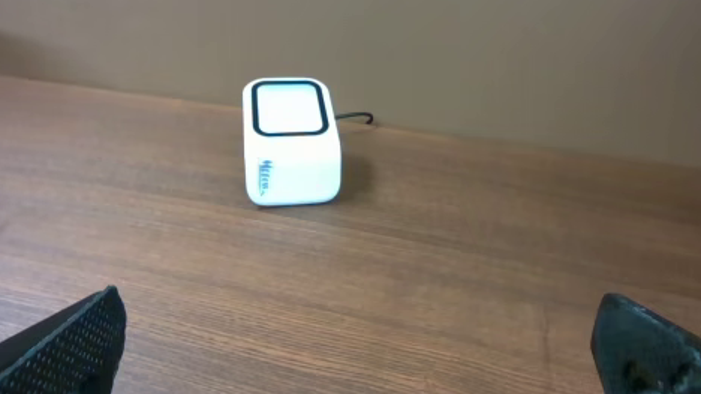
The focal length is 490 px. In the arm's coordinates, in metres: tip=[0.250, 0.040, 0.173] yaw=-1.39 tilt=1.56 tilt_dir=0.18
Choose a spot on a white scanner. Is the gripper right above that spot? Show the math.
White scanner: at (292, 140)
Spot straight below the gripper: below the picture
Error right in the picture ~ -0.057 m
Error up in the picture ~ 0.335 m
Picture right, in the arm's axes = (cos(yaw), sin(yaw)) = (cos(-1.39), sin(-1.39)) = (0.180, -0.984)
Picture up, in the arm's axes = (-sin(yaw), cos(yaw)) = (0.984, 0.180)
Move = error right * picture right + error up * picture up = -0.057 * (0.180, -0.984) + 0.335 * (0.984, 0.180) = (0.319, 0.116) m
Target = tip + move = (0.250, 0.040) + (0.319, 0.116) = (0.569, 0.156) m
Distance to move = sqrt(0.319**2 + 0.116**2) = 0.339 m
Lined up (within 0.02 m)? 0.339 >= 0.02, so no
